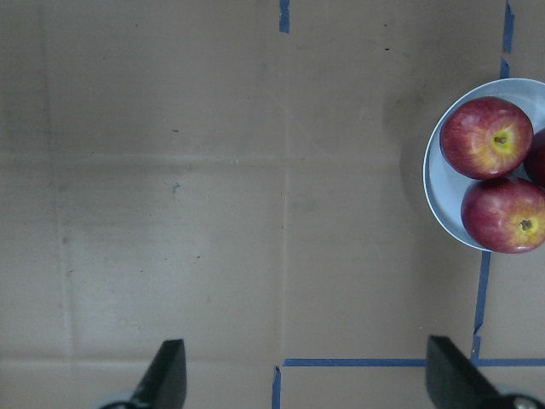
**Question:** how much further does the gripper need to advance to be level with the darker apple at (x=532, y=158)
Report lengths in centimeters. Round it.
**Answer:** Approx. 25 centimeters

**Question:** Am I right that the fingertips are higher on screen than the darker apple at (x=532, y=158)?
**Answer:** No

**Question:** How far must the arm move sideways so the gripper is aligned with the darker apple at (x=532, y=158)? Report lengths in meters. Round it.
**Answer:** Right: 0.25 meters

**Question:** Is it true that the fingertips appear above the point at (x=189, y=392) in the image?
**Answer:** Yes

